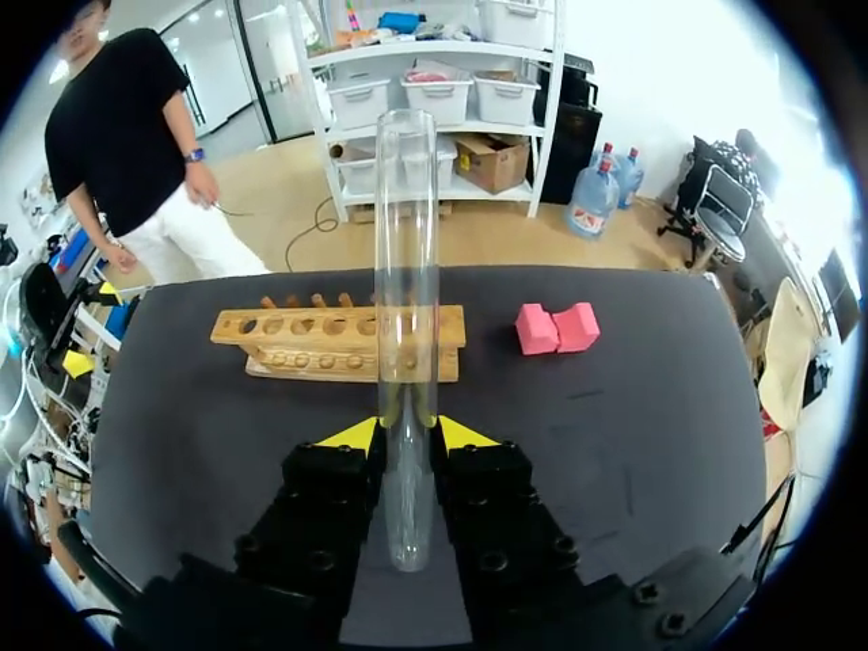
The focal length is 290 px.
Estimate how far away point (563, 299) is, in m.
0.334
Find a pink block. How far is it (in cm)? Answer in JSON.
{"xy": [577, 324], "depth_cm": 27.3}
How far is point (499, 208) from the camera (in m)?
1.626
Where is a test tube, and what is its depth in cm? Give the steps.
Pixel: (404, 277)
Edges: (379, 341), (437, 341)
Span in pixels = 437 - 379 = 58 px
Actual span ≈ 1.9 cm
Depth = focal length · actual span / span in pixels = 290 · 1.9 / 58 = 9.5 cm
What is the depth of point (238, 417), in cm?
26.8
